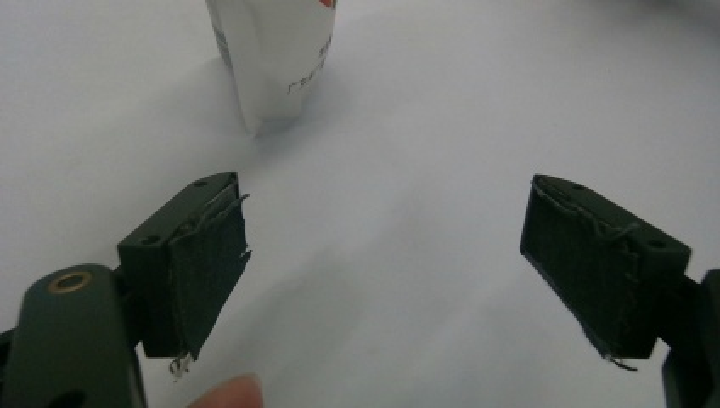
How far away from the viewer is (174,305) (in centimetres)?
7.0

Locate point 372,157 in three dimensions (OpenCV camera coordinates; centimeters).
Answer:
(0.6, -2.2, 17.4)

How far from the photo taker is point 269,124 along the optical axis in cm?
17.4

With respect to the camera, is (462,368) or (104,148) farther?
(104,148)

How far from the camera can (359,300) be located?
0.14 meters

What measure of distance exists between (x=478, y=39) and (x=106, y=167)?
0.22 meters

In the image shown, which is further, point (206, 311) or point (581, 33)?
point (581, 33)

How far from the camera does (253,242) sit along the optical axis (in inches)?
5.65

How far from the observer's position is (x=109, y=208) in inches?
5.57

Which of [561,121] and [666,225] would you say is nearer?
[666,225]

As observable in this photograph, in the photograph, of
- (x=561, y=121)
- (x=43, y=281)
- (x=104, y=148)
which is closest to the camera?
(x=43, y=281)

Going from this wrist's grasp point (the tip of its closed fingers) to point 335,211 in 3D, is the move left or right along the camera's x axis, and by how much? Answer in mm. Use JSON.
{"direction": "left", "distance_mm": 20}

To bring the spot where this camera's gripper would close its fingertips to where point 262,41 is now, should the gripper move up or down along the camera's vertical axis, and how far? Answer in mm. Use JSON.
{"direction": "up", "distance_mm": 63}

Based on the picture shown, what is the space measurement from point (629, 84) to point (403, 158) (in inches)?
6.93

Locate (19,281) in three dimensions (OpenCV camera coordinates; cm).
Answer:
(-11.5, 2.6, 12.4)

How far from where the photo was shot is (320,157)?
169 mm

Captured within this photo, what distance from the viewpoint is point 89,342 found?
55 mm

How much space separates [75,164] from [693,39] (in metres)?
0.41

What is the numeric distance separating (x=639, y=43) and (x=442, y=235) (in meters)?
0.24

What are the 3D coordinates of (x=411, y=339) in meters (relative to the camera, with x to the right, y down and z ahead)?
(0.019, 0.049, 0.134)

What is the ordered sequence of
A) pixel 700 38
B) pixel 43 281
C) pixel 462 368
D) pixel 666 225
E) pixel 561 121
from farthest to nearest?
pixel 700 38 → pixel 561 121 → pixel 666 225 → pixel 462 368 → pixel 43 281

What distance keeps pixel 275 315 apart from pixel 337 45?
15.6cm

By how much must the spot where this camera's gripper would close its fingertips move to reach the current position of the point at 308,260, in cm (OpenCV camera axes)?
(-3.0, 2.0, 3.1)

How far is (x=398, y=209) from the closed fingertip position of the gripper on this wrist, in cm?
5.0

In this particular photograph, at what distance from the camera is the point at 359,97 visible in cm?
19.3

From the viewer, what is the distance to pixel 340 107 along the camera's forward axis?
0.614ft

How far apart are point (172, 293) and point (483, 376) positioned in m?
0.11
